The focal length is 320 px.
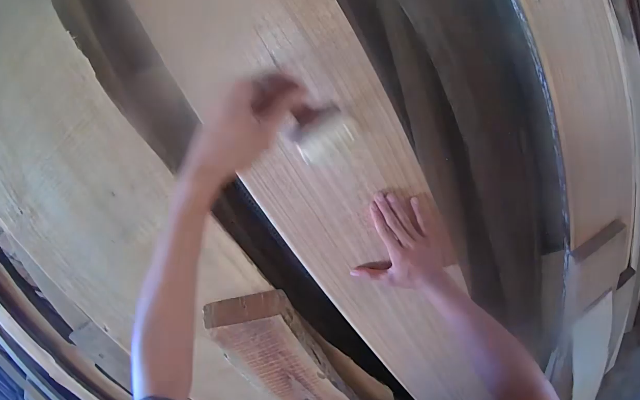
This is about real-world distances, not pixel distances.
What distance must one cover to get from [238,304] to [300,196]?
10.53 inches

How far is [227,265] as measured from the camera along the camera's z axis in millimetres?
553

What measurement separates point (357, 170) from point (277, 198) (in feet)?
0.404

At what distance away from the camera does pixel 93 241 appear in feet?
1.646

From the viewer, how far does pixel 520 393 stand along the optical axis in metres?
0.271

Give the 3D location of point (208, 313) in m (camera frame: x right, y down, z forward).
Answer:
(-0.223, 0.220, 0.577)

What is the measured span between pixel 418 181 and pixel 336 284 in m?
0.222

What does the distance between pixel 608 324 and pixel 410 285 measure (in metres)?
0.696

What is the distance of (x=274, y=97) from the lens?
291 mm

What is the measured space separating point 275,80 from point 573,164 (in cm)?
52.0

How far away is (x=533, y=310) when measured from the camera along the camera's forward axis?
30.18 inches

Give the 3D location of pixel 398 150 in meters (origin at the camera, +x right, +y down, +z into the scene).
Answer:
(0.112, -0.073, 0.449)

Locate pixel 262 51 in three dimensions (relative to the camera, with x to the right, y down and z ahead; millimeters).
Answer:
(-75, -192, 377)

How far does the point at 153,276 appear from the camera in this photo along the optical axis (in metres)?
0.268

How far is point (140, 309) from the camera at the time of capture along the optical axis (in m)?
0.266

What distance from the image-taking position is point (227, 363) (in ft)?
2.007

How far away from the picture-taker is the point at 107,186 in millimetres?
456
